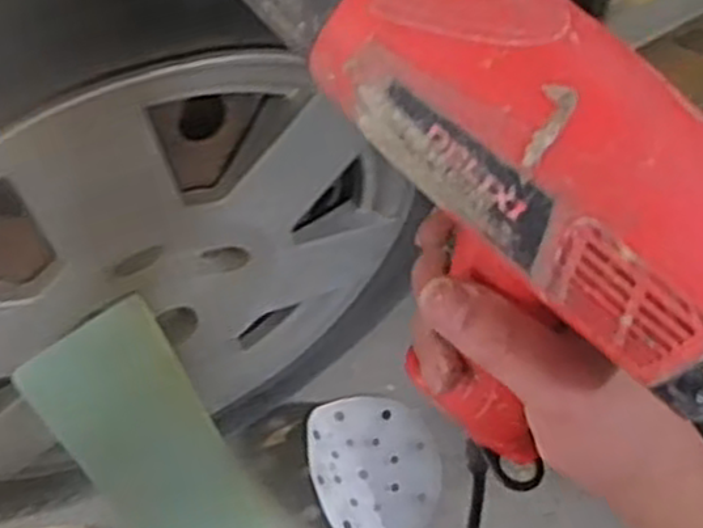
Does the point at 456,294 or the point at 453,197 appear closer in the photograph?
the point at 453,197

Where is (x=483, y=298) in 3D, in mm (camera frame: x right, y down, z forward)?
(44, 11, 318)

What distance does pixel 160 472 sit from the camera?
0.72 m

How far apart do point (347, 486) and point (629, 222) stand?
660 mm

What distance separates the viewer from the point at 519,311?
31.6 cm

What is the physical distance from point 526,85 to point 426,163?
3.6 centimetres

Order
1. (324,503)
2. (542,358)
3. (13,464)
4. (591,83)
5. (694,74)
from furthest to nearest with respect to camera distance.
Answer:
(694,74) → (324,503) → (13,464) → (542,358) → (591,83)

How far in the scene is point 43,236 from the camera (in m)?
0.53

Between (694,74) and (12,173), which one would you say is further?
(694,74)

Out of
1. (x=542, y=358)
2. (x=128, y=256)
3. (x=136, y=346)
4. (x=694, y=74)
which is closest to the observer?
(x=542, y=358)

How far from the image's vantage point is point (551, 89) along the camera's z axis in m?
0.26

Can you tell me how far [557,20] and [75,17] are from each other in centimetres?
26.7

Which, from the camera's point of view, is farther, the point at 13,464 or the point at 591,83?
the point at 13,464

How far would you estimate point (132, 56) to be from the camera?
0.47m

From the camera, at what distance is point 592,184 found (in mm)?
256

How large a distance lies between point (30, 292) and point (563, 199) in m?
0.40

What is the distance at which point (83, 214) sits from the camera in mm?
531

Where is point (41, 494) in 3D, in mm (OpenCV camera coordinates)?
(-250, 185, 774)

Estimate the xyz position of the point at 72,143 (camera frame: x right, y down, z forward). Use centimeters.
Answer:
(-14.5, -6.3, 49.1)

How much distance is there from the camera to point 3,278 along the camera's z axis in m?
0.55

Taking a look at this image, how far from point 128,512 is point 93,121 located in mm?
359

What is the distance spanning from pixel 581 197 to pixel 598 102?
0.03 metres

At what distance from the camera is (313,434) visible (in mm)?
880
